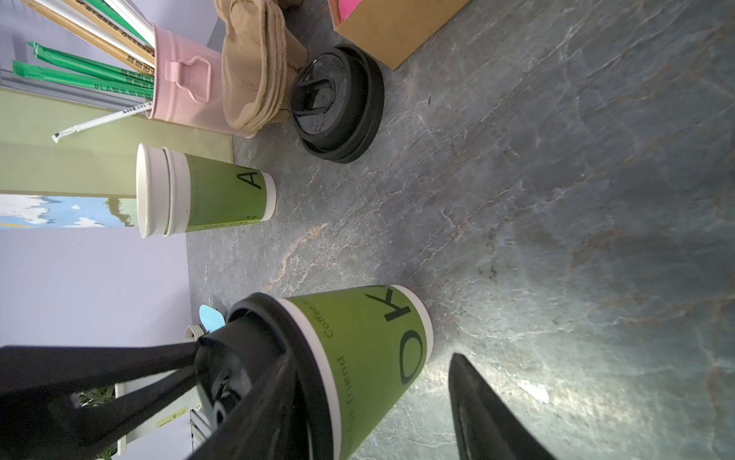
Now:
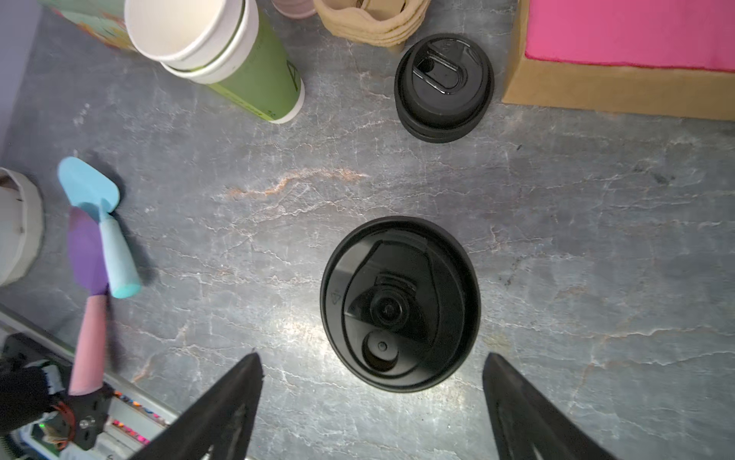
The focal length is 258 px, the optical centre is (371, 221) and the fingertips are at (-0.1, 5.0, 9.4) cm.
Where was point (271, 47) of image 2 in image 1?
[213, 177]
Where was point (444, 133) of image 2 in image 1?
[349, 146]
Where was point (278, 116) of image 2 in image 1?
[260, 215]
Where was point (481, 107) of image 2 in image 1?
[365, 95]
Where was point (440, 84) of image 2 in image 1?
[323, 107]
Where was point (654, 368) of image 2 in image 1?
out of view
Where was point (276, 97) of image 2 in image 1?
[243, 205]
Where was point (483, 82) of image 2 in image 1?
[349, 73]
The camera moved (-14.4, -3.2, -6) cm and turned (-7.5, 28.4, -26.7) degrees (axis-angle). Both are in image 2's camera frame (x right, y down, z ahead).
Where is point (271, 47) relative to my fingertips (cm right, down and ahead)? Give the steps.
Match in image 1: (213, 177)
Lens distortion: small
Without the rotation = (213, 177) rotated by (7.5, -28.4, 26.7) degrees = (0, -61)
Shift in x = 0 − 271 = -271 px
Pixels from centre = 0 − 371 = -371 px
Depth = (focal length × move right − pixels from centre × move ahead) ÷ shift = (258 × (-14.4) − (-371) × (-6)) ÷ (-271) = (-3715.2 − 2226) ÷ (-271) = -5941.2 ÷ (-271) = 21.9 cm
Right of the camera ≈ -8.6 cm
Down from the camera ≈ -13.8 cm
From the fingertips = (right, down, depth) − fingertips = (-8.6, -13.8, 21.9) − (-0.1, 5.0, 9.4) = (-8.5, -18.8, 12.5) cm
Is that point where the fingertips would close? no
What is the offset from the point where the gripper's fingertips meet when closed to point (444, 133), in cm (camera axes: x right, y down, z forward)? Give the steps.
Match in image 1: (349, 146)
Lens distortion: small
Without the rotation = (349, 146) rotated by (7.5, -28.4, 26.7) degrees = (259, 58)
Shift in x = 259 − 444 = -185 px
Pixels from centre = 259 − 371 = -112 px
Depth = (focal length × move right − pixels from centre × move ahead) ÷ shift = (258 × (-14.4) − (-112) × (-6)) ÷ (-185) = (-3715.2 − 672) ÷ (-185) = -4387.2 ÷ (-185) = 23.7 cm
Right of the camera ≈ 6.7 cm
Down from the camera ≈ -7.5 cm
From the fingertips = (right, down, depth) − fingertips = (6.7, -7.5, 23.7) − (-0.1, 5.0, 9.4) = (6.8, -12.5, 14.3) cm
Is that point where the fingertips would close? no
